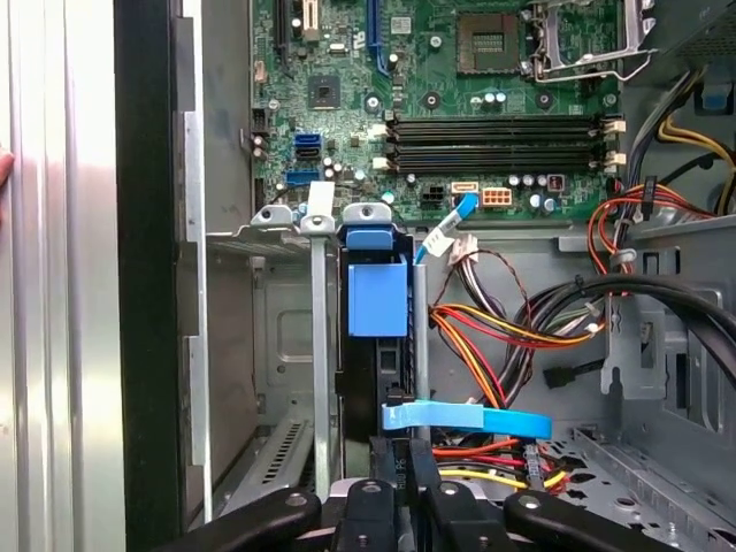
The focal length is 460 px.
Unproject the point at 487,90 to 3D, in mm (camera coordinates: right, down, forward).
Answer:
(80, -129, 304)

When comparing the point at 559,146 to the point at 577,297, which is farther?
the point at 559,146

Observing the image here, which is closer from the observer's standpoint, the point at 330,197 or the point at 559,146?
the point at 330,197

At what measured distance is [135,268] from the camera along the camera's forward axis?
0.489 feet

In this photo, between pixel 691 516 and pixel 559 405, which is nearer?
pixel 691 516

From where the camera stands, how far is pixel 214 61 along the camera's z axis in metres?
0.24

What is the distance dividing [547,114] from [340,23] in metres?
0.15

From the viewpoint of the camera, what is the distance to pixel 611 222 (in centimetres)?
30.4

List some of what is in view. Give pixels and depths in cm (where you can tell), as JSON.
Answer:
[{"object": "disk", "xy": [378, 346], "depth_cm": 16.8}, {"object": "blue rail", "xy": [378, 298], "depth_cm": 16.4}, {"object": "blue data cable", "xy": [466, 420]}]

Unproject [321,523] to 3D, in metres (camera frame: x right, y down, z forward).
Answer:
(-0.011, 0.057, 0.106)

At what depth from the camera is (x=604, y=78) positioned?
29.8cm

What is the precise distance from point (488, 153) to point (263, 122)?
0.15 metres

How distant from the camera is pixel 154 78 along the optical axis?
14.8 centimetres

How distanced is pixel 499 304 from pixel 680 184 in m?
0.16

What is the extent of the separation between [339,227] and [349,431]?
76 mm

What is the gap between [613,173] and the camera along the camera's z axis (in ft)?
1.00

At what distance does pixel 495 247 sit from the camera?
0.32m

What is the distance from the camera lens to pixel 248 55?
303 mm
